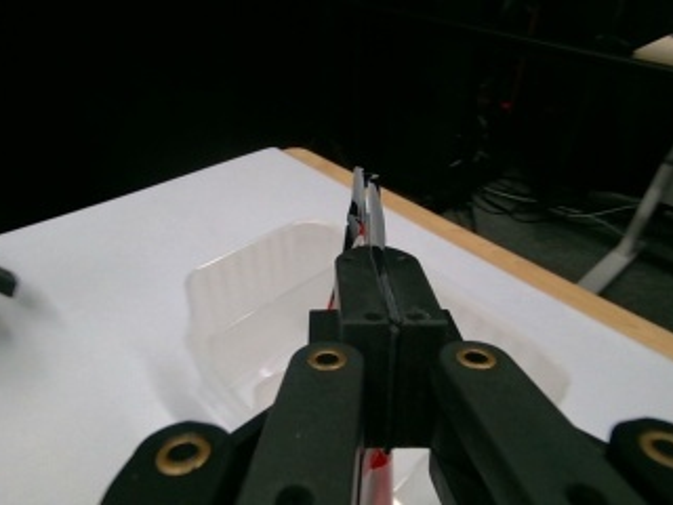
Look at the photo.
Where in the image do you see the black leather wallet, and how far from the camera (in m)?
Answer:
I don't see a black leather wallet.
Do you have the tray in sight?
Answer:
Yes.
